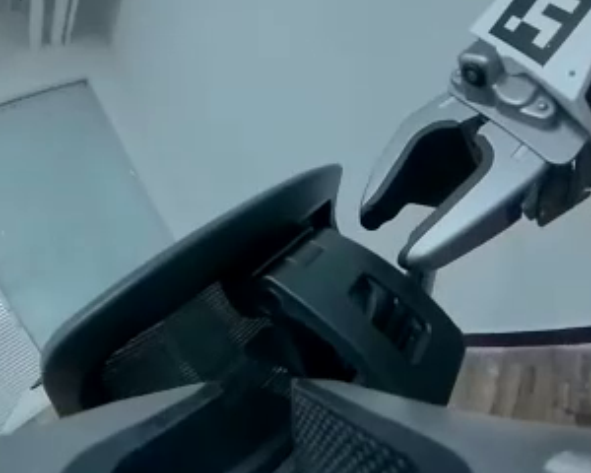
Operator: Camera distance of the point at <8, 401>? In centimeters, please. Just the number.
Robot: 112.2
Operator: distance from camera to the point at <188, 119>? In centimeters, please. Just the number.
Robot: 173.4
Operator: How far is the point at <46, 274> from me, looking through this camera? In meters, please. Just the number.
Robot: 1.431
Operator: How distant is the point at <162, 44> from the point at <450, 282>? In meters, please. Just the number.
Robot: 2.078
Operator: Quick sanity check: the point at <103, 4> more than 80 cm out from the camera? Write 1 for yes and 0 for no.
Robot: 1
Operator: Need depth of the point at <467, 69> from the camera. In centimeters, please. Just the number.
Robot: 15.3
